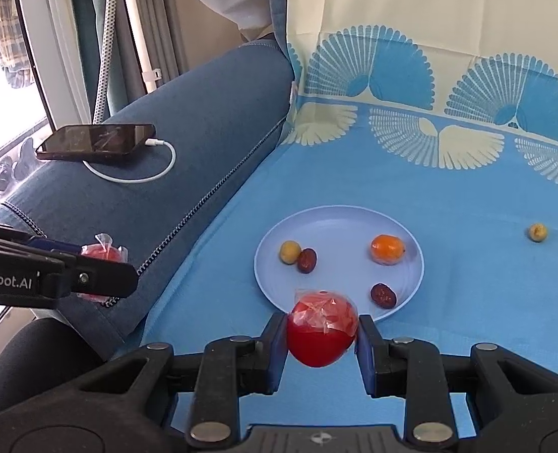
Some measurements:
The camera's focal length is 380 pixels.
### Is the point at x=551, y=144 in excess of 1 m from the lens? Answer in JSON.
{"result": false}

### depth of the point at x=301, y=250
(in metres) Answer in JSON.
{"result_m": 0.46}

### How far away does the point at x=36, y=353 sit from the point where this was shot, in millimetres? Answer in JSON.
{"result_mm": 316}

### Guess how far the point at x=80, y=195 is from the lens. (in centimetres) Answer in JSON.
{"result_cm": 38}

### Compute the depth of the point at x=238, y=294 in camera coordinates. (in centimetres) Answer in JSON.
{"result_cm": 43}

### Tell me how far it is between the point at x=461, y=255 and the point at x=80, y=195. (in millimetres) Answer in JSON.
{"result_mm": 466}

